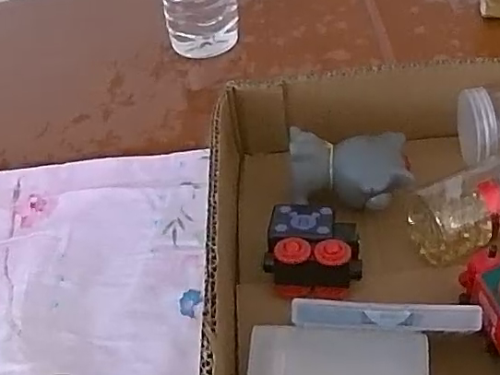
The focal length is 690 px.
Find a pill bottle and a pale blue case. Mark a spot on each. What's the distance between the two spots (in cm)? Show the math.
Pill bottle: pixel (488, 202), depth ≈ 36.8 cm
Pale blue case: pixel (386, 316), depth ≈ 32.7 cm
Offset across the image ≈ 8.3 cm
Depth offset = 36.8 - 32.7 = 4.1 cm
Straight-line distance = √(offset across the image² + depth offset²) = √(8.3² + 4.1²) = 9.3 cm
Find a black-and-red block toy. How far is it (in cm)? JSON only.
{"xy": [311, 252], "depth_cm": 36.2}
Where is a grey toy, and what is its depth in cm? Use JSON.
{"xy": [352, 168], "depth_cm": 39.4}
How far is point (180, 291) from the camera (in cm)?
40.7
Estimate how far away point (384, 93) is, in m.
0.44
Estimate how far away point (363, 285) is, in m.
0.39
